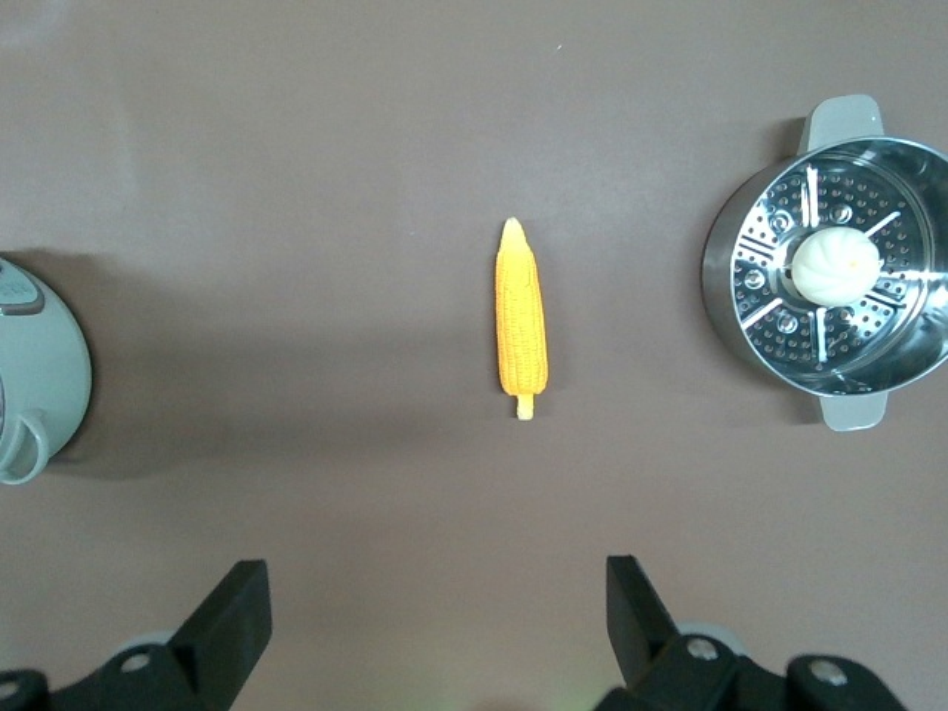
sideways move to the corn @ (519, 320)	Right 5.7 centimetres
approach-axis distance from fingertips to the corn @ (519, 320)	42.0 centimetres
Vertical direction from the gripper's centerline to the corn @ (519, 320) in wrist view	Up
